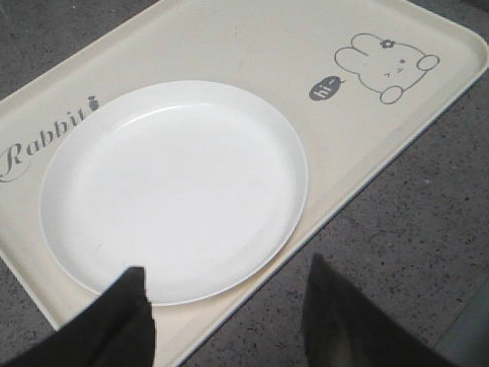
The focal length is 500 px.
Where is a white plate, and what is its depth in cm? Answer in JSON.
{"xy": [181, 182], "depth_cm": 35.9}
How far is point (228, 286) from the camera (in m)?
0.300
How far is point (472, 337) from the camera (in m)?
0.281
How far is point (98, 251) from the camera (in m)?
0.334
